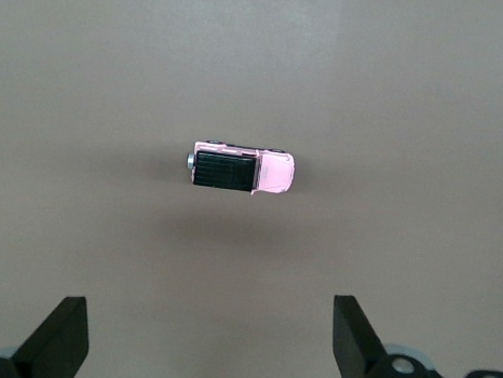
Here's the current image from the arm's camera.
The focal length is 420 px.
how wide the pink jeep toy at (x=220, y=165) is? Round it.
5 centimetres

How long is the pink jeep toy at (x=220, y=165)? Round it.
13 centimetres

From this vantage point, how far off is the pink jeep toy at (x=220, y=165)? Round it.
49 centimetres

